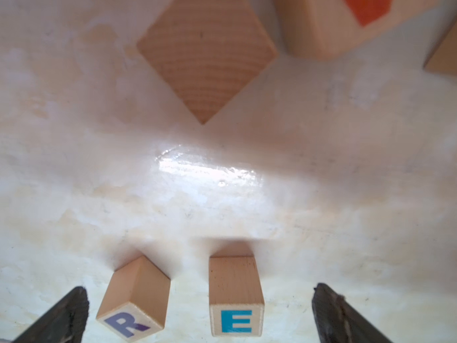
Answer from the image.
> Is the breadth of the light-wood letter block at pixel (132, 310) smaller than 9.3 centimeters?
Yep.
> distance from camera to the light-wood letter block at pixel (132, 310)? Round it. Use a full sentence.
Seen from the camera, the light-wood letter block at pixel (132, 310) lies at a depth of 12 centimeters.
